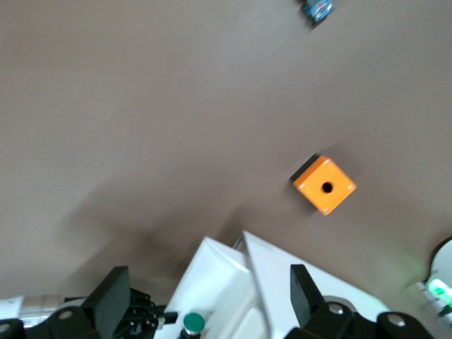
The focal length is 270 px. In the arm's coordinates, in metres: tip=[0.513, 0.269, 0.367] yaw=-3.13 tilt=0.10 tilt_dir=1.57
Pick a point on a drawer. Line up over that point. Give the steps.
Drawer: at (215, 272)
Going straight down, the gripper lands at: (220, 160)
Error right in the image ≈ -0.010 m
Error up in the image ≈ -0.191 m
Image right, in the arm's axes = (cos(yaw), sin(yaw)) = (cos(-3.13), sin(-3.13)) = (-1.000, -0.012)
Image up, in the arm's axes = (-sin(yaw), cos(yaw)) = (0.012, -1.000)
Move = error right * image right + error up * image up = -0.010 * (-1.000, -0.012) + (-0.191) * (0.012, -1.000) = (0.008, 0.191) m
Target = tip + move = (0.513, 0.269) + (0.008, 0.191) = (0.521, 0.460) m
Length of the move = sqrt(0.008^2 + 0.191^2) = 0.191 m
Lined up before moving (within 0.02 m)? 0.191 >= 0.02, so no
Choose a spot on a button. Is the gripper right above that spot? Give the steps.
Button: at (194, 323)
Going straight down, the gripper lands at: (220, 160)
Error right in the image ≈ -0.050 m
Error up in the image ≈ -0.286 m
Image right, in the arm's axes = (cos(yaw), sin(yaw)) = (cos(-3.13), sin(-3.13)) = (-1.000, -0.012)
Image up, in the arm's axes = (-sin(yaw), cos(yaw)) = (0.012, -1.000)
Move = error right * image right + error up * image up = -0.050 * (-1.000, -0.012) + (-0.286) * (0.012, -1.000) = (0.047, 0.287) m
Target = tip + move = (0.513, 0.269) + (0.047, 0.287) = (0.560, 0.556) m
Length of the move = sqrt(0.047^2 + 0.287^2) = 0.291 m
Lined up (within 0.02 m)? 0.291 >= 0.02, so no
